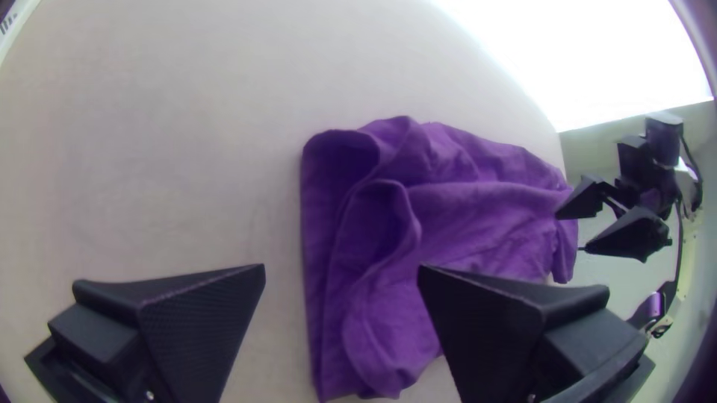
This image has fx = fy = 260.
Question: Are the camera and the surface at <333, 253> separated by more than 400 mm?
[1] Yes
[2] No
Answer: [2]

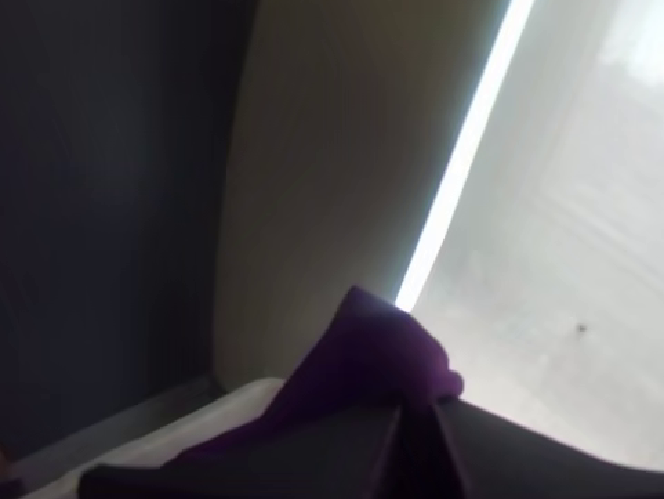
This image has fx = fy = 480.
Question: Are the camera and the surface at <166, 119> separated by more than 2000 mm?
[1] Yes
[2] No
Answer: [2]

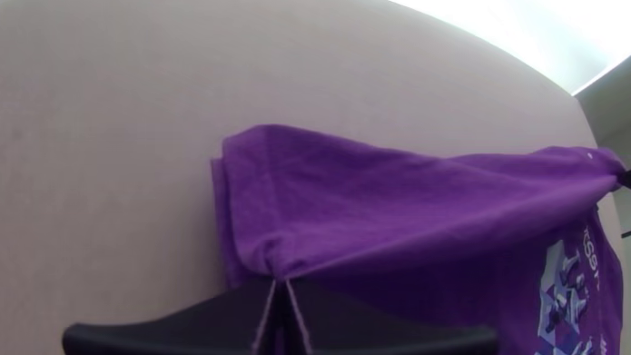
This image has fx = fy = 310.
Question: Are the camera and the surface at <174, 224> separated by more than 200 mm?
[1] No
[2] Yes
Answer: [1]

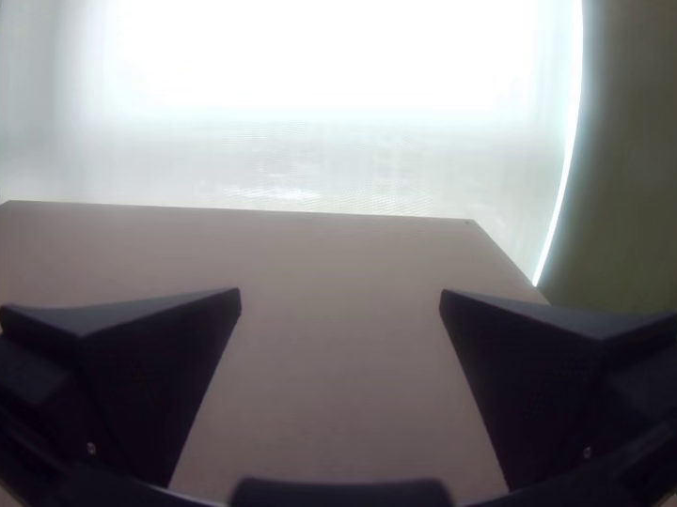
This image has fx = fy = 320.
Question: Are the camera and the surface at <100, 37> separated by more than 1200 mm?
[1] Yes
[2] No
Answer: [2]

